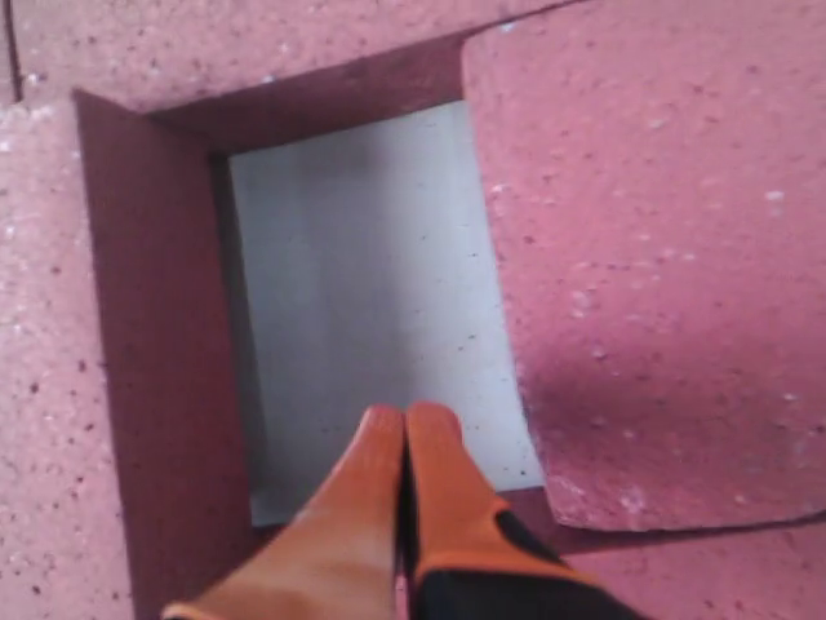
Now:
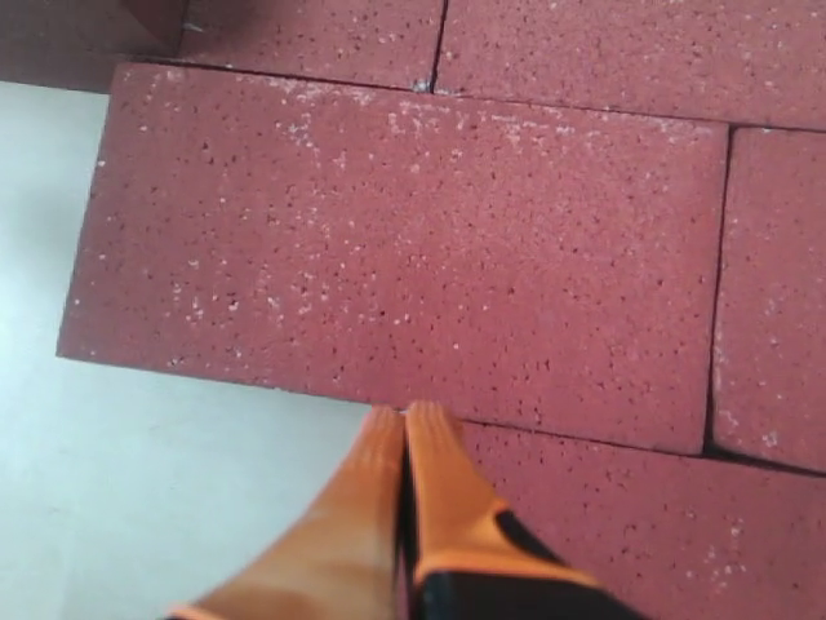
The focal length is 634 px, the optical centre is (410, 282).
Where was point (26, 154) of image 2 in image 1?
out of view
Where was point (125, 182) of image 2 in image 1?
out of view
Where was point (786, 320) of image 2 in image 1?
[605, 316]
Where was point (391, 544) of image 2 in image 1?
on the gripper
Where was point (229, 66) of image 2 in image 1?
out of view
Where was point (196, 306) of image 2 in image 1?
out of view
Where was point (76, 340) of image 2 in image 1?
out of view
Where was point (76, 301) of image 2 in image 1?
out of view
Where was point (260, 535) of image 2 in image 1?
out of view
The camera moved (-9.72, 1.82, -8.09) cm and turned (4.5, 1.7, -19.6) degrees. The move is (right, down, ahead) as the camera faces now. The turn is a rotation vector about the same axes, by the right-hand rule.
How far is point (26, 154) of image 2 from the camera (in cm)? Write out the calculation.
Match in image 1: out of view, so can't triangulate
Estimated depth ~ 31.7 cm
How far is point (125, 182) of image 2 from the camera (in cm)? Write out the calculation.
Match in image 1: out of view, so can't triangulate
Estimated depth ~ 25.7 cm
